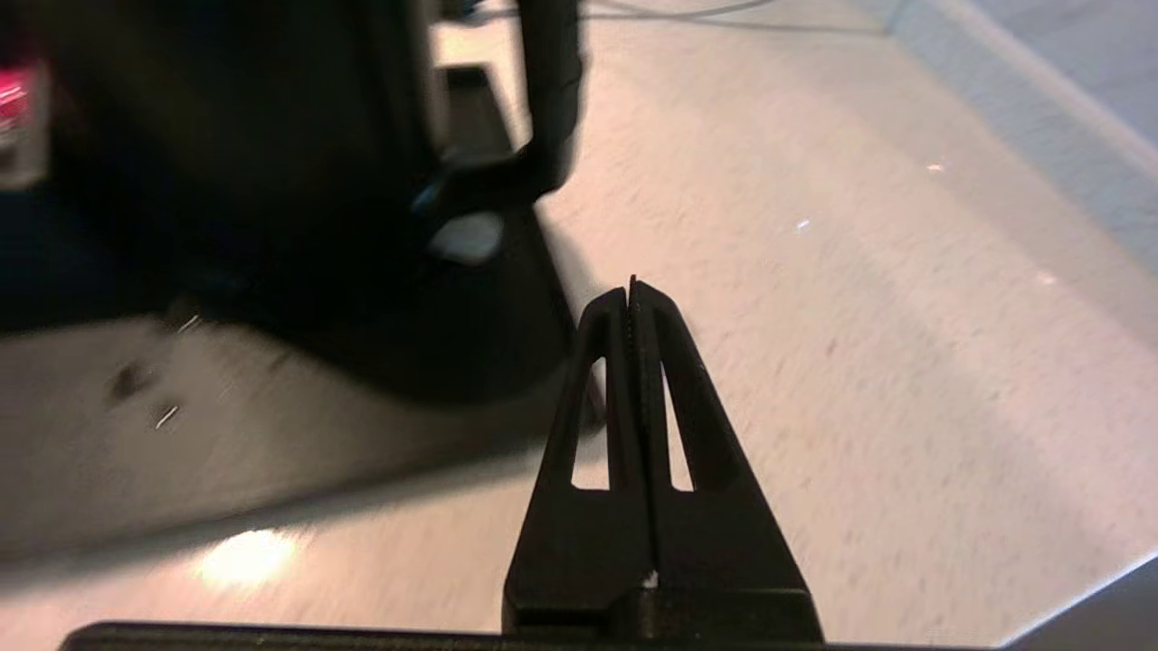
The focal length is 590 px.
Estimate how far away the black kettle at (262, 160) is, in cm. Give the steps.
Physical size: about 18.4 cm
Edge pixels: (52, 160), (570, 160)
Apparent size = 570 - 52 = 518 px
Distance = focal length * physical size / apparent size = 590 * 18.4 / 518 = 21.0 cm
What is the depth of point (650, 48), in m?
0.420
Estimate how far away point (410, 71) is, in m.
0.188
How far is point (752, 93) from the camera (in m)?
0.407
